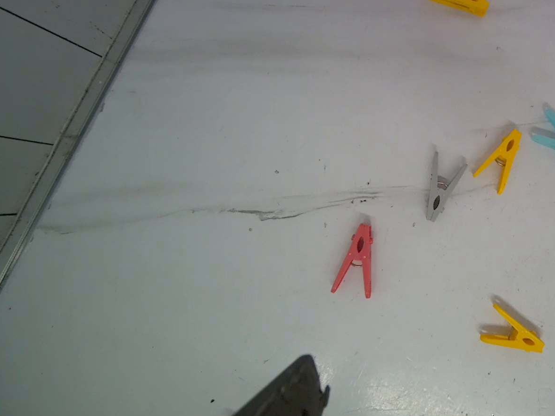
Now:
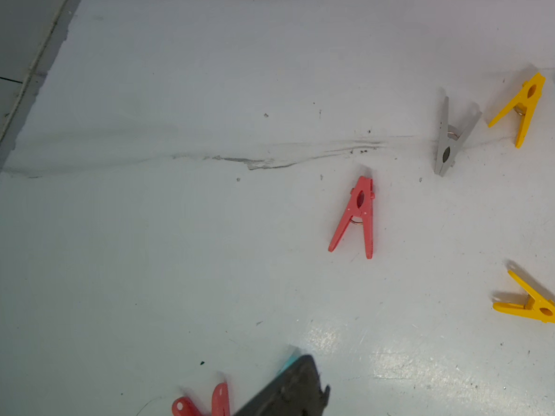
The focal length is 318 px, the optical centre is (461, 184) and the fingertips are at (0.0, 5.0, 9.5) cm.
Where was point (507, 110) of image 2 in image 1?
[489, 161]
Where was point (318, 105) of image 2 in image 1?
[322, 161]
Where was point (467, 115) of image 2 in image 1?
[455, 167]
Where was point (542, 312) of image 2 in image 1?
[525, 342]
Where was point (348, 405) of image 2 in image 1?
out of view
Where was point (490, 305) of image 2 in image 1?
[477, 337]
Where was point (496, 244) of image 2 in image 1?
[482, 280]
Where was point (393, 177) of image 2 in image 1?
[389, 223]
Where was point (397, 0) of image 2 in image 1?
[392, 71]
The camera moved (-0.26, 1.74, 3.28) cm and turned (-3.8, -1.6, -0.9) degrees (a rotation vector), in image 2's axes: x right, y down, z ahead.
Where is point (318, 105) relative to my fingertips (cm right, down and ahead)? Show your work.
Match in image 1: (322, 161)
Lens distortion: small, but non-square pixels can throw off triangulation
Depth ≈ 23.3 cm
Right of the camera ≈ -10.6 cm
Down from the camera ≈ -5.4 cm
Offset = (right, down, depth) − fingertips = (-10.6, -5.4, 23.3) − (0.0, 5.0, 9.5) = (-10.6, -10.4, 13.8) cm
Would closing now pinch that exact spot? no
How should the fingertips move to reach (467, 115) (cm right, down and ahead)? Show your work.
Match in image 1: (455, 167)
Lens distortion: small, but non-square pixels can throw off triangulation
Depth ≈ 25.0 cm
Right of the camera ≈ 0.5 cm
Down from the camera ≈ -5.1 cm
Offset = (right, down, depth) − fingertips = (0.5, -5.1, 25.0) − (0.0, 5.0, 9.5) = (0.5, -10.1, 15.5) cm
Would closing now pinch that exact spot? no
